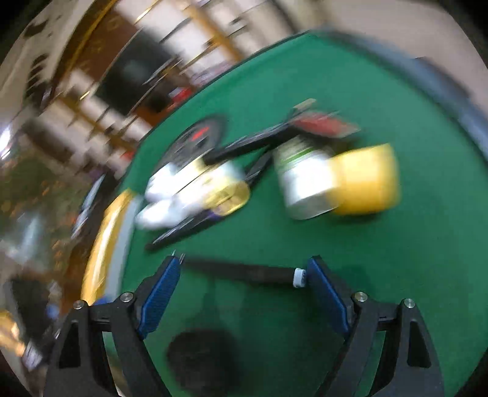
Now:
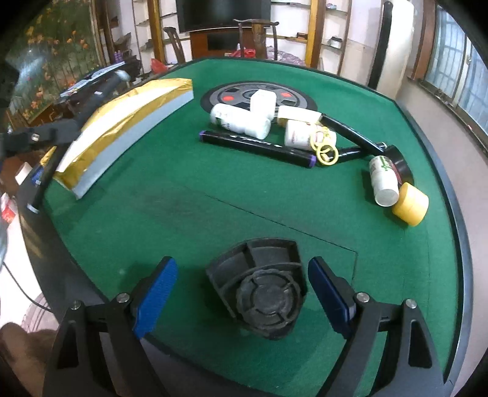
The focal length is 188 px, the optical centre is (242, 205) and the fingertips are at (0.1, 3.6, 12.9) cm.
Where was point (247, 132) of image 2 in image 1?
[167, 225]
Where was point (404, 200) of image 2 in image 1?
[346, 185]
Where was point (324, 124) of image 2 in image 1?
[214, 162]
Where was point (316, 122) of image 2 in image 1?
[202, 170]
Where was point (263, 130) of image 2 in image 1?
[175, 213]
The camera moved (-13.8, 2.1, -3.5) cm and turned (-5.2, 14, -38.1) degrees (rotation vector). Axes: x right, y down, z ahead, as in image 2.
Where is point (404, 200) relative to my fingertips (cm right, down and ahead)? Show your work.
In image 1: (346, 185)
Lens distortion: too large to triangulate
Depth ≈ 13.9 cm
Right of the camera ≈ 16.5 cm
Down from the camera ≈ -0.5 cm
From the fingertips = (right, down, depth) - fingertips = (16.5, -0.5, 13.9) - (0.1, 3.6, 12.9) = (16.4, -4.1, 1.0) cm
Would closing now pinch that exact spot? no
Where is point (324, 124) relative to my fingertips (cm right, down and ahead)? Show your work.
In image 1: (214, 162)
Lens distortion: too large to triangulate
Depth ≈ 20.0 cm
Right of the camera ≈ 10.1 cm
Down from the camera ≈ -10.0 cm
From the fingertips = (right, down, depth) - fingertips = (10.1, -10.0, 20.0) - (0.1, 3.6, 12.9) = (10.0, -13.6, 7.1) cm
Would closing now pinch that exact spot? no
